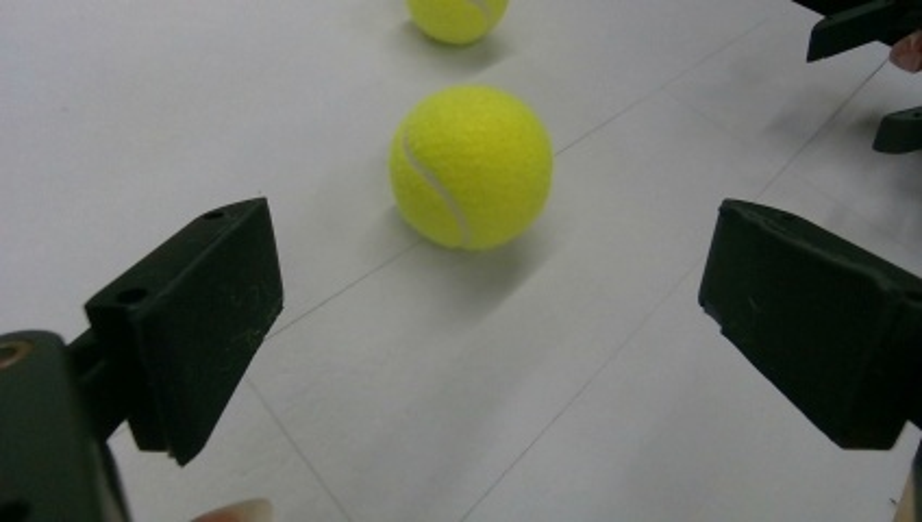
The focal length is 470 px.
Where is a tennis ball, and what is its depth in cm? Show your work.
Location: (472, 157)
Edges: (470, 85), (470, 249)
Apparent size = 249 − 85 = 164 px
Actual size ≈ 6.2 cm
Depth = focal length × actual size / apparent size = 470 × 6.2 / 164 = 17.8 cm
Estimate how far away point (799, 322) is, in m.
0.074
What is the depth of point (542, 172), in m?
0.178
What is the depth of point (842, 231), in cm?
26.4
